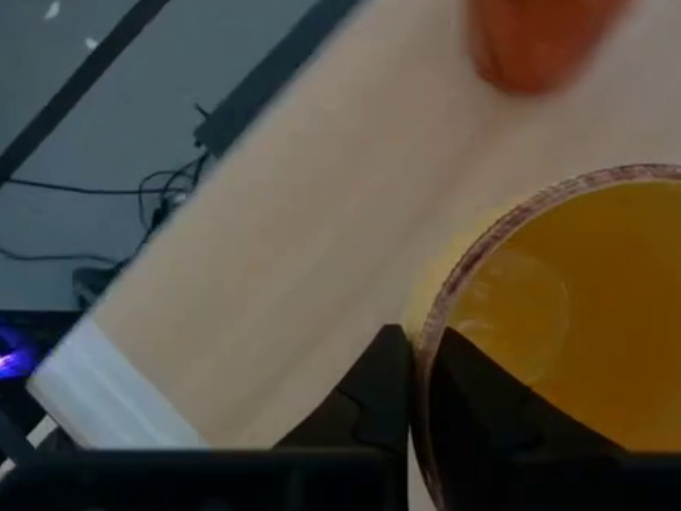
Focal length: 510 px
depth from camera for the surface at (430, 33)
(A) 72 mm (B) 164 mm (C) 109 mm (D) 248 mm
(D)
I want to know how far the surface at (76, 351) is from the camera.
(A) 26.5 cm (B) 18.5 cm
(A)
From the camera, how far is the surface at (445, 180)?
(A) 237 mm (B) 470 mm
(A)
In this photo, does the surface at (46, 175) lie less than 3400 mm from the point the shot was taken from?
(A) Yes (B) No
(A)
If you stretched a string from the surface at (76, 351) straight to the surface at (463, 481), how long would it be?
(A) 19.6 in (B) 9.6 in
(B)
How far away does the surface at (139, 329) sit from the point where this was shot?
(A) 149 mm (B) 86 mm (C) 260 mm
(C)
